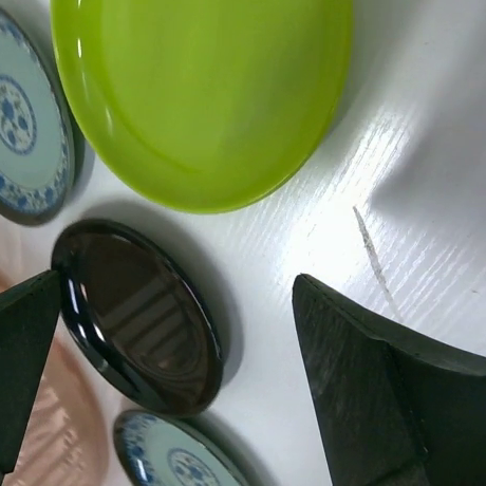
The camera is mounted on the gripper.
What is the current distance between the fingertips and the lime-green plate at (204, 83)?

3.7 inches

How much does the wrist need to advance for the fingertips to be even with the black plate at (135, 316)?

2.3 inches

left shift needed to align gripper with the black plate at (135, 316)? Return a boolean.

true

